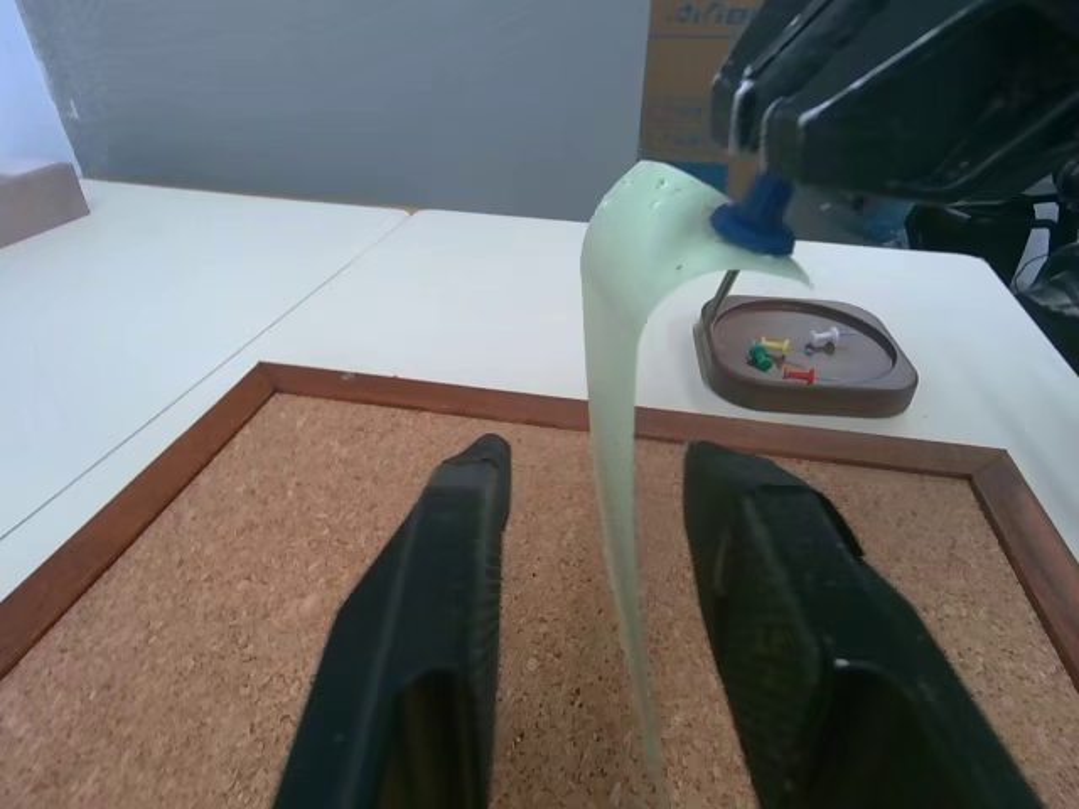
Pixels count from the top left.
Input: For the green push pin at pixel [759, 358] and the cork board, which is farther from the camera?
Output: The green push pin.
